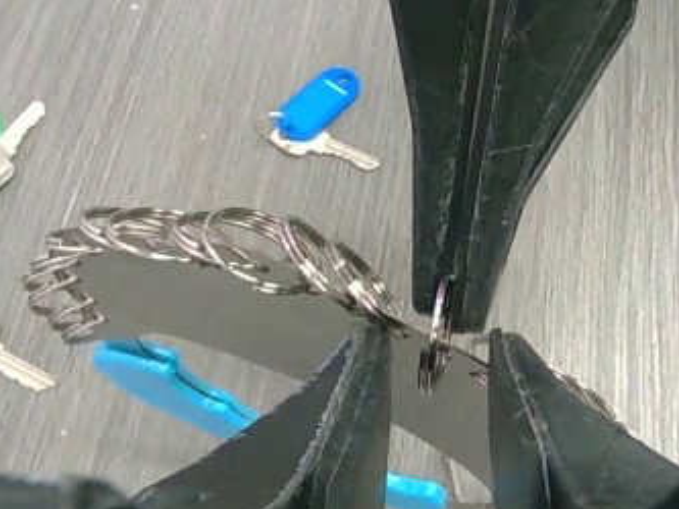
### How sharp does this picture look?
Slightly soft and grainy.

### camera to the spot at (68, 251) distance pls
163 mm.

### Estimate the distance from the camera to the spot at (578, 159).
370 mm.

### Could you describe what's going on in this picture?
Black gripper fingers are reaching in around a curved, flat grey piece that has many metal rings along its edge. Bright blue plastic shows beneath it, and a few keys lie on a grey surface with a streaky grain, one of them with a blue tag.

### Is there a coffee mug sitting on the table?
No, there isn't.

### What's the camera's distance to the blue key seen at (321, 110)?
386 mm.

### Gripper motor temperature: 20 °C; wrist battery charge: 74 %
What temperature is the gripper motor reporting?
20 °C

